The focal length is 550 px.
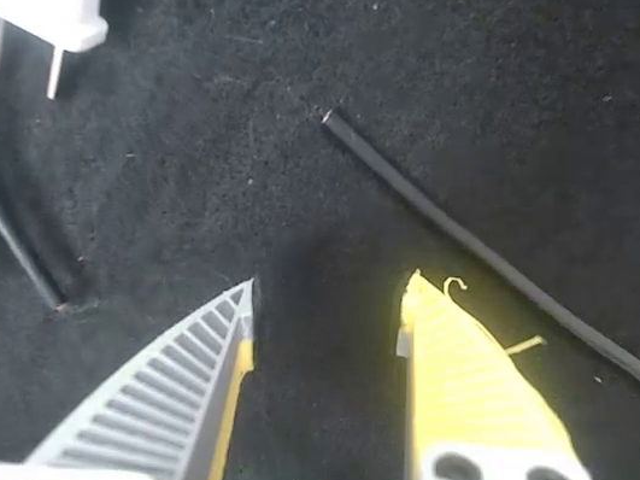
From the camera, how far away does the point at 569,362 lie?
15.4 cm

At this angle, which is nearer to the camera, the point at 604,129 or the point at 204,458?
the point at 204,458

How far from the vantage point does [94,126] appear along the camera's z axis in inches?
4.91

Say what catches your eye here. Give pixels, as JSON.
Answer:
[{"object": "thin black cable", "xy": [463, 240]}]

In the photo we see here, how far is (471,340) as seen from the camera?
0.346 feet

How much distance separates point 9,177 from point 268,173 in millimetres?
59

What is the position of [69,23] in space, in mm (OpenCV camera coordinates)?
(-49, -42, 105)

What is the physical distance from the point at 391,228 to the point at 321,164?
24 mm

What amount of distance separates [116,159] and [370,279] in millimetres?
69

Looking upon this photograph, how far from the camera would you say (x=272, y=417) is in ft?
0.492

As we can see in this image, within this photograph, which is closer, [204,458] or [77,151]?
[204,458]

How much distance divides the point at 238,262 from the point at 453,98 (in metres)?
0.066

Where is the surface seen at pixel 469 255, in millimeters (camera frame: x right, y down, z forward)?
(39, 4, 142)

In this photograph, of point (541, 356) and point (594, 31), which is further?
point (541, 356)

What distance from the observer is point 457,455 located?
0.078 metres

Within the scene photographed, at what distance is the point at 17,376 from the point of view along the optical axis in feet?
0.454

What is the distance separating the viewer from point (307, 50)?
0.125 meters

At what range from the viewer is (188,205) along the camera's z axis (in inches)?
5.19
